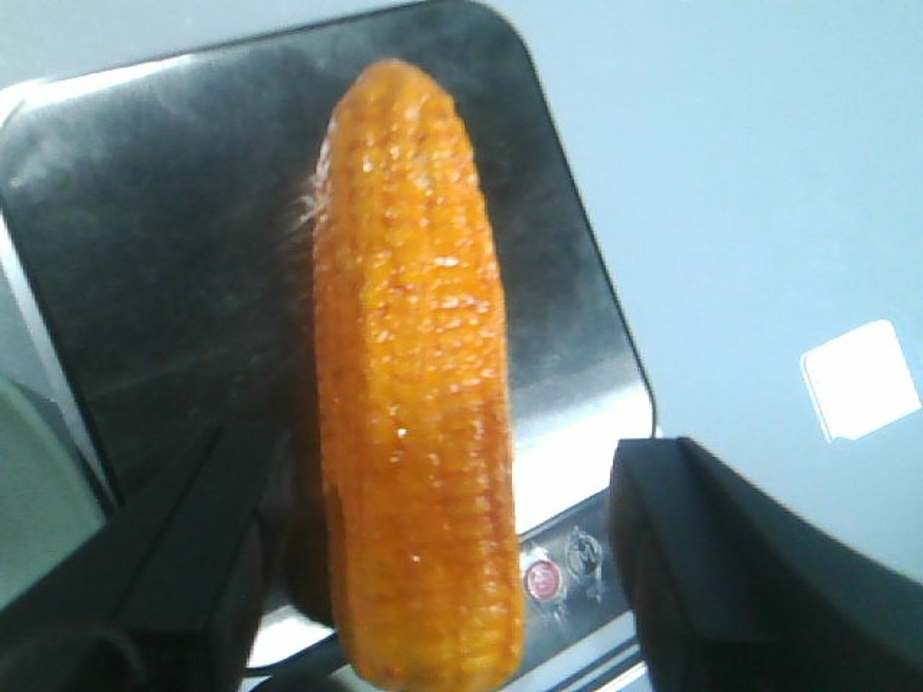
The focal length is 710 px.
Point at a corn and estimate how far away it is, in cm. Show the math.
Pixel: (408, 289)
Edges: (318, 382), (507, 370)
Apparent span = √((507 − 318)² + (382 − 370)²) = 189 px
Actual span ≈ 4.1 cm
Depth = focal length × actual span ÷ apparent span = 710 × 4.1 ÷ 189 = 15.4 cm
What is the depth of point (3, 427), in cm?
16.4
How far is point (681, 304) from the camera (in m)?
0.258
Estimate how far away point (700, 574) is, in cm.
8.2
